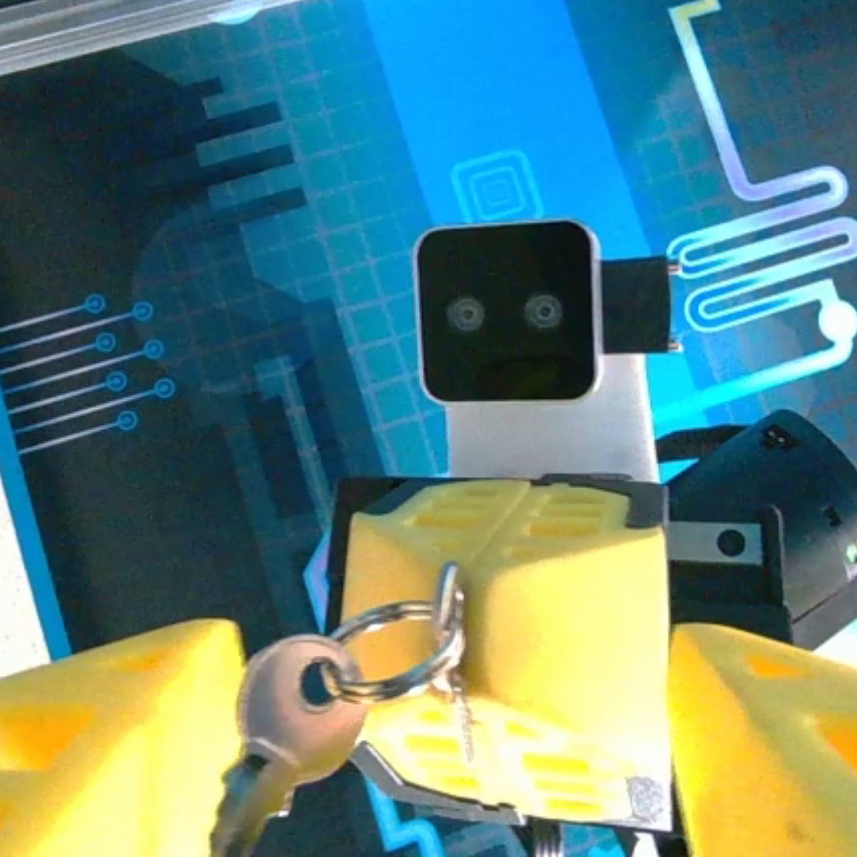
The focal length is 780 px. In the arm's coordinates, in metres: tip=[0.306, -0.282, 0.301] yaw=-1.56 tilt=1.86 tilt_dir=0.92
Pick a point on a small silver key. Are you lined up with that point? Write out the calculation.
Small silver key: pixel (288, 711)
Where the gripper would land if it went straight down: (452, 661)
Error right in the picture: about -0.001 m
Error up in the picture: about -0.001 m
Picture right, in the arm's axes = (cos(yaw), sin(yaw)) = (cos(-1.56), sin(-1.56)) = (0.011, -1.000)
Picture up, in the arm's axes = (-sin(yaw), cos(yaw)) = (1.000, 0.011)
Move = error right * picture right + error up * picture up = -0.001 * (0.011, -1.000) + (-0.001) * (1.000, 0.011) = (-0.001, 0.001) m
Goal = tip + move = (0.306, -0.282) + (-0.001, 0.001) = (0.305, -0.281) m
Distance to move = sqrt((-0.001)^2 + 0.001^2) = 0.001 m
Lined up (within 0.02 m)? 0.001 < 0.02, so yes
